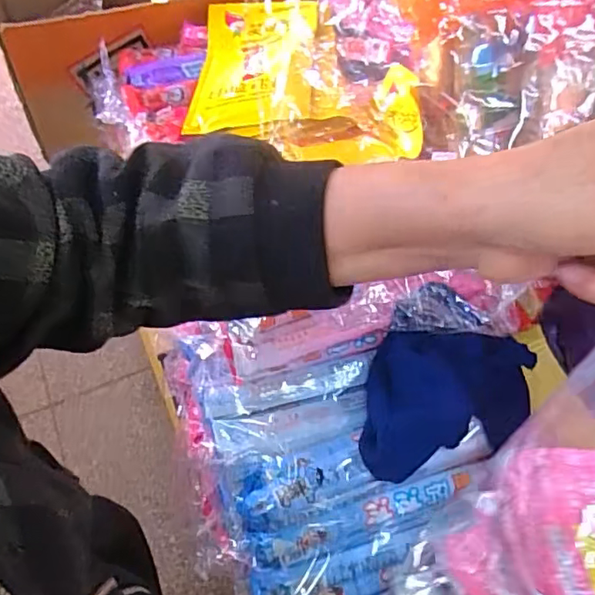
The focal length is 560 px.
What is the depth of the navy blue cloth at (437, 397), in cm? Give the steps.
Edge pixels: (366, 406), (530, 406)
Real span ~ 14.5 cm
Span in pixels = 530 - 366 = 164 px
Depth = focal length * real span / span in pixels = 560 * 14.5 / 164 = 49.5 cm
